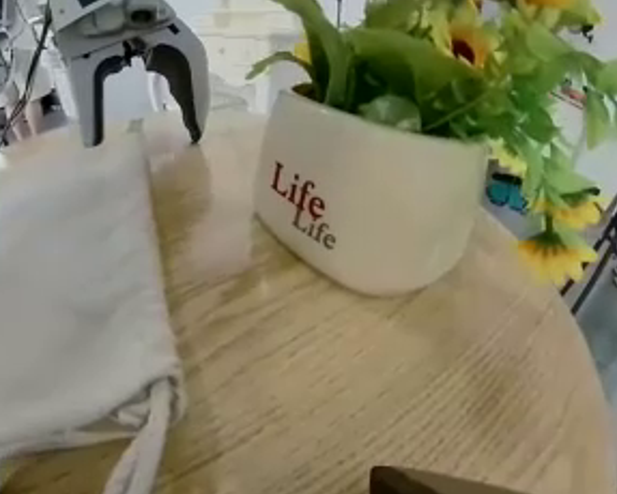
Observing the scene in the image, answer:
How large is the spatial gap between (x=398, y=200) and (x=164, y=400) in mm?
119

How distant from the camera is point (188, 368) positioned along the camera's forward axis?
115 mm

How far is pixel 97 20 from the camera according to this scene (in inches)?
8.50

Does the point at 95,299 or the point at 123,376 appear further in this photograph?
the point at 95,299

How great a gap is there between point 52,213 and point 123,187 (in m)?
0.052

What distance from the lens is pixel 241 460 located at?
0.301ft

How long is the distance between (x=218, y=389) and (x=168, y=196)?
15.5cm

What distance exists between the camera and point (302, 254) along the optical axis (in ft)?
0.590

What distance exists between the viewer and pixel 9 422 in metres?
0.067

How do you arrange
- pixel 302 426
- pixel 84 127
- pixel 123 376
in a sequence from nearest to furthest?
1. pixel 123 376
2. pixel 302 426
3. pixel 84 127

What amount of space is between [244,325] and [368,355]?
55mm

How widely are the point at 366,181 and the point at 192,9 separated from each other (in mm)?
2543

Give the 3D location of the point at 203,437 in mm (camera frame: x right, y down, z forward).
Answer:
(-32, 64, 95)

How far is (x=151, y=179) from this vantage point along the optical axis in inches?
9.35

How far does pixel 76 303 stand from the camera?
0.376 ft

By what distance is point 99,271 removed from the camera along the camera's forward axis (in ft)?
0.431

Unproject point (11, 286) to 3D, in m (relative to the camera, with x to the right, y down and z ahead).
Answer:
(-0.147, 0.015, 0.119)

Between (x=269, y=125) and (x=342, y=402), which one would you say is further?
(x=269, y=125)

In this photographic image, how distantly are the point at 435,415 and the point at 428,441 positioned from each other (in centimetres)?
1.2

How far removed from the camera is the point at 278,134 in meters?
0.176

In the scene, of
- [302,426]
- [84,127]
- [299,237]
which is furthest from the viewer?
[84,127]

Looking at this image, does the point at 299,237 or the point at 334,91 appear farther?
the point at 299,237

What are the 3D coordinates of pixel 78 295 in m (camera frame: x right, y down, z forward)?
(-0.100, 0.019, 0.119)
